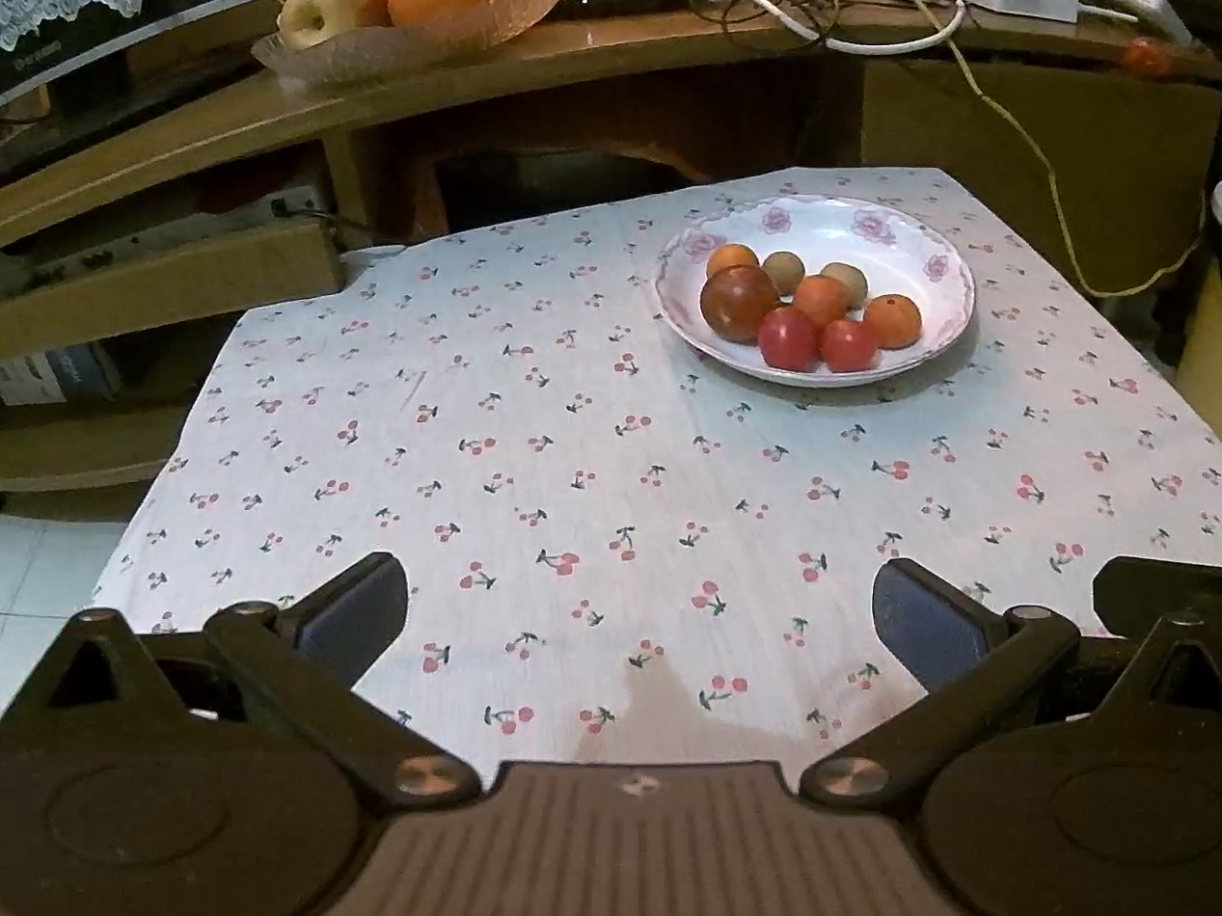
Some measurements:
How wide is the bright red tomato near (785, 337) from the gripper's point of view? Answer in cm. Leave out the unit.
2.9
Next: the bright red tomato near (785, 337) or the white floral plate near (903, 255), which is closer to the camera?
bright red tomato
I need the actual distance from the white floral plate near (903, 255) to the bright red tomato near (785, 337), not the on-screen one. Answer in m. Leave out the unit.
0.128
